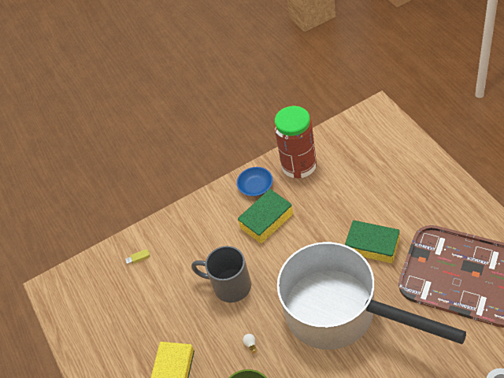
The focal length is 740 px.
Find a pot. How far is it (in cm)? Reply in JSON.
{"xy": [339, 296], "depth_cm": 137.6}
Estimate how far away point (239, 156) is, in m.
2.475
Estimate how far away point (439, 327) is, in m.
1.188
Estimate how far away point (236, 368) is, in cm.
132.4
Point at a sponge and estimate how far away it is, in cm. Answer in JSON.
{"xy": [265, 216], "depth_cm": 147.2}
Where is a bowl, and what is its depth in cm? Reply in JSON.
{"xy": [254, 181], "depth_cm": 156.9}
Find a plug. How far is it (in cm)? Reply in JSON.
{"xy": [138, 257], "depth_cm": 148.8}
